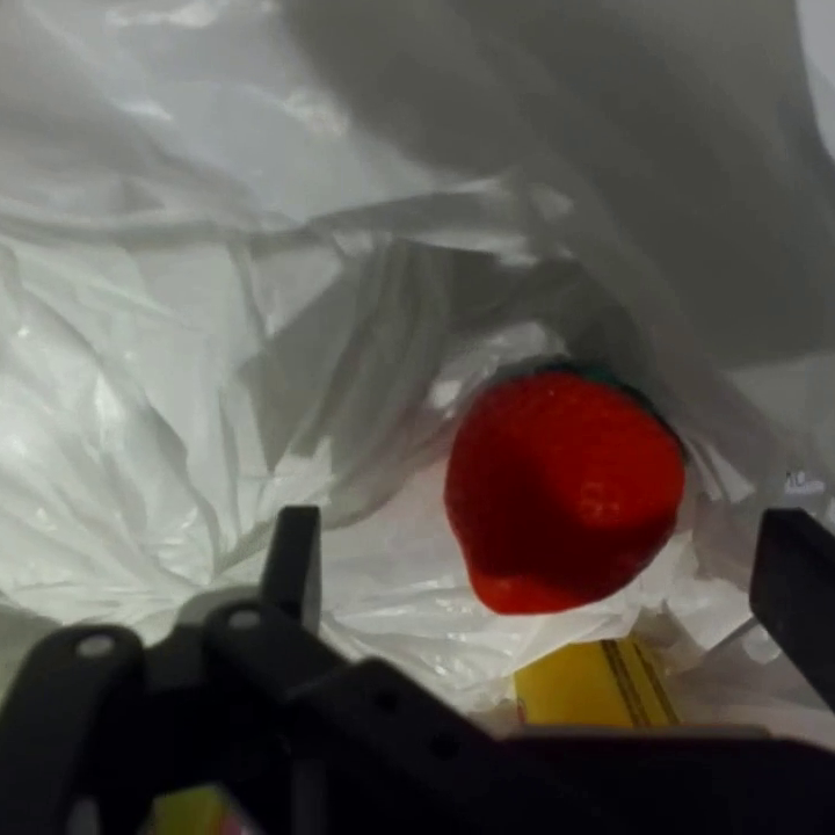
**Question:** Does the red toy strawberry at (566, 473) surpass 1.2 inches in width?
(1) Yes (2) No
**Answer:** 1

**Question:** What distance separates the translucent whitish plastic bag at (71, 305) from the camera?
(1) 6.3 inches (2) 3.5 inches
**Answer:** 1

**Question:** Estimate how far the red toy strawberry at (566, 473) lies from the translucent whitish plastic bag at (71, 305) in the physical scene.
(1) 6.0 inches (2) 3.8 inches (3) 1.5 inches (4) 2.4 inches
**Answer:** 2

